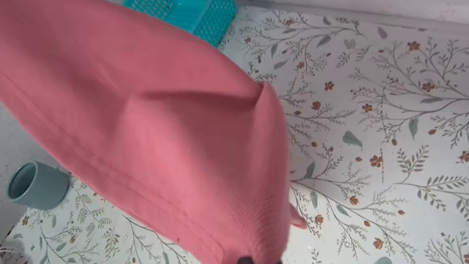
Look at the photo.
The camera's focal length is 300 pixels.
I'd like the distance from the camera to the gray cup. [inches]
22.3 in from the camera.

